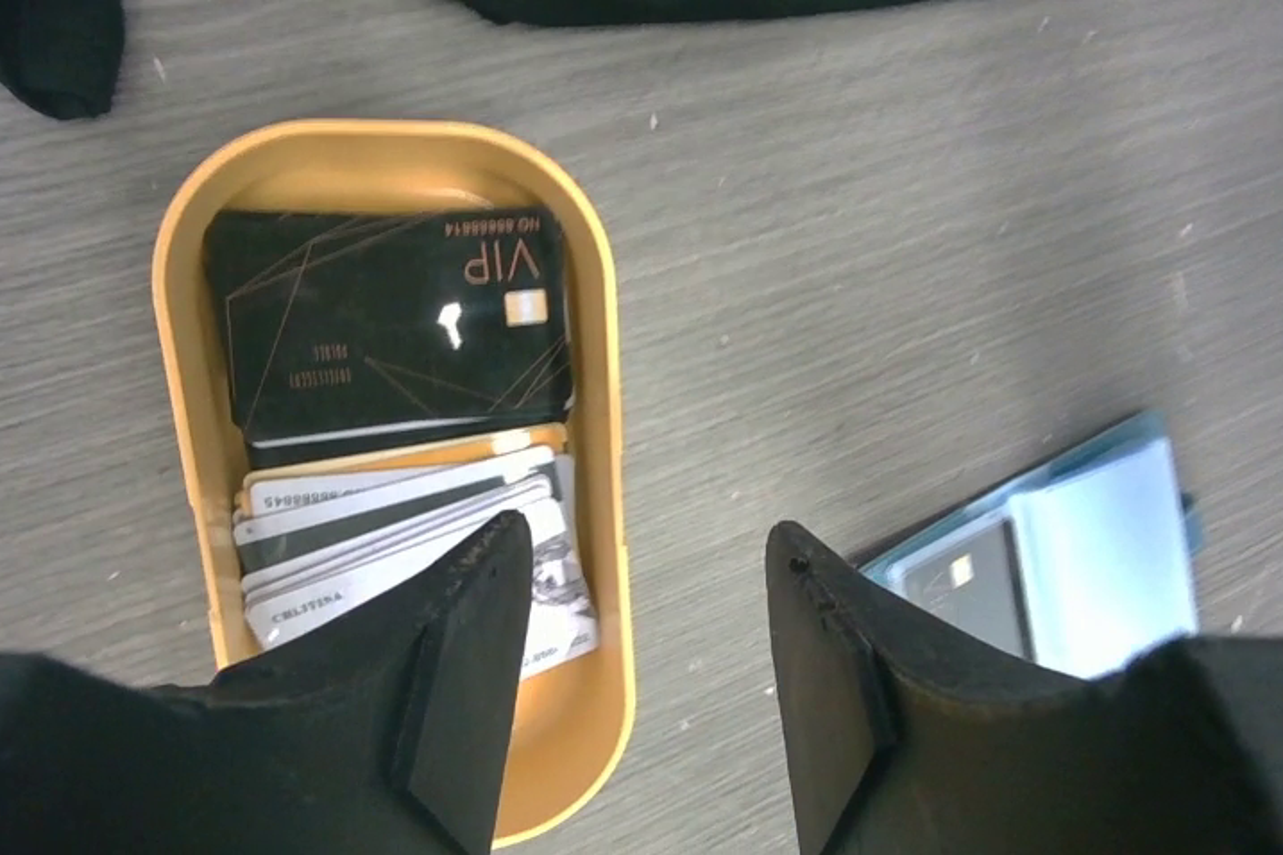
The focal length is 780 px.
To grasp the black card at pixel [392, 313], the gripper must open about 58 mm.
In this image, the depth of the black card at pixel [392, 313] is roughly 198 mm.
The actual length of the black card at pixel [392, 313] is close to 84 mm.
